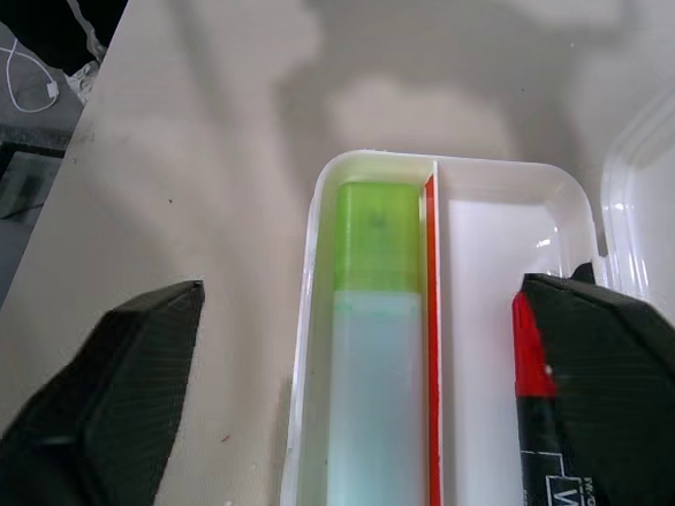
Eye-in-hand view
Say the depth of the point at (547,337).
=> 3.7 inches
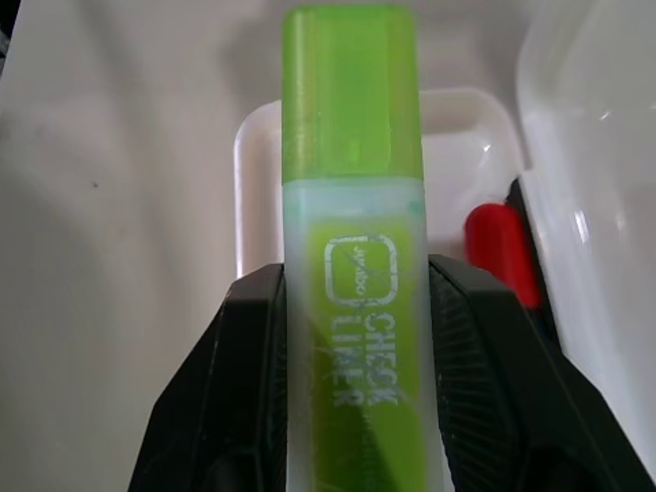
Say the depth of the green marker at pixel (353,316).
=> 3.4 inches
